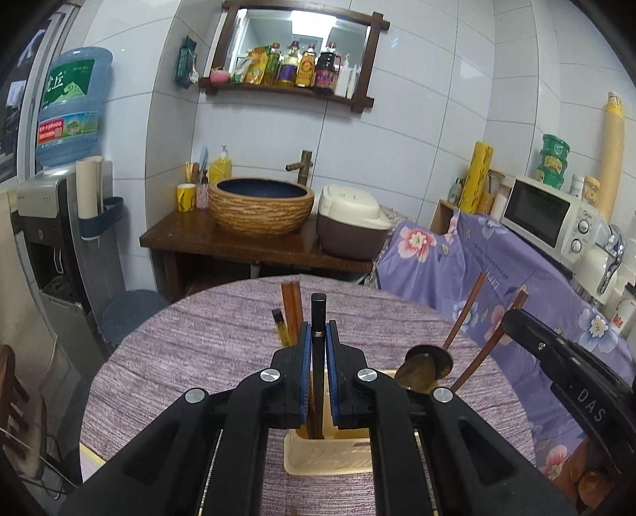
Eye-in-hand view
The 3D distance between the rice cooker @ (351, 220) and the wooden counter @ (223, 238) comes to 40 cm.
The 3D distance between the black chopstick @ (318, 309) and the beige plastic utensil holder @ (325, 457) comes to 16 cm.
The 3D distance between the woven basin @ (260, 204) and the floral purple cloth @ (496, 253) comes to 87 cm.
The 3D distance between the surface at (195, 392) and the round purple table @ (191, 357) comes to 34 cm.
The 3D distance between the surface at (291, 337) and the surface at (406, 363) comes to 11 cm.
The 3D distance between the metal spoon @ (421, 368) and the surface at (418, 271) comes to 62 cm.
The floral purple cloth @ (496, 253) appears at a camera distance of 76 cm.
